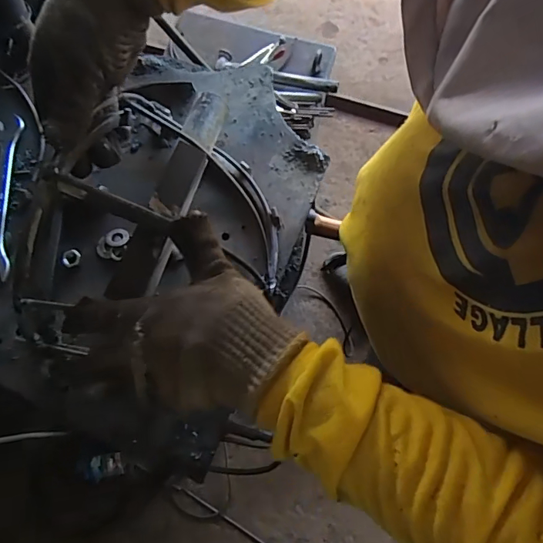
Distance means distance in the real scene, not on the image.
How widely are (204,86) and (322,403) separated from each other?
1.277 feet

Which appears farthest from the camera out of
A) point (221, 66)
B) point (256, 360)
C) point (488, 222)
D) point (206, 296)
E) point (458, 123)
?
point (221, 66)

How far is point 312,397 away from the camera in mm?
252

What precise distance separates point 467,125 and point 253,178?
0.970 feet

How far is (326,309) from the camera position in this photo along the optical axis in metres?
1.294

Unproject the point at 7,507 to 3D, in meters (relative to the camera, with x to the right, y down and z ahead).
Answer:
(-0.743, 0.662, 1.210)

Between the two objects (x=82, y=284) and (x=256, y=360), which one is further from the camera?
(x=82, y=284)

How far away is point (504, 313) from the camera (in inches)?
8.73

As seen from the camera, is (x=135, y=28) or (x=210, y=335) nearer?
(x=210, y=335)

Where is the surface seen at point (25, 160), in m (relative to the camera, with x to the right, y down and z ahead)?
(-0.284, -0.128, 0.518)

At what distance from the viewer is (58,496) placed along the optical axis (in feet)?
3.895

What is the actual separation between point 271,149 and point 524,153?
1.117 ft

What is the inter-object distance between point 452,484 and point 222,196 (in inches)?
13.19

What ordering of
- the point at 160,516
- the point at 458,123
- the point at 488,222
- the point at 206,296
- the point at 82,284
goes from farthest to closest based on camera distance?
the point at 160,516 → the point at 82,284 → the point at 206,296 → the point at 488,222 → the point at 458,123

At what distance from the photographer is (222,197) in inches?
18.44

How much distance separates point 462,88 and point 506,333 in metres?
0.116

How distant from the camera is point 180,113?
50.3 cm

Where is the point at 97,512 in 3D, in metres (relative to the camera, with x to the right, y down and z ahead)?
(-0.471, 0.652, 1.172)

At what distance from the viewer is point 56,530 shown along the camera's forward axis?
1185mm

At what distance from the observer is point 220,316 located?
10.89 inches

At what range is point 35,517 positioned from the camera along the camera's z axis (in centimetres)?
120.6

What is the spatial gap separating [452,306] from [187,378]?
6.54 inches

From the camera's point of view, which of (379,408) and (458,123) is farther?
(379,408)
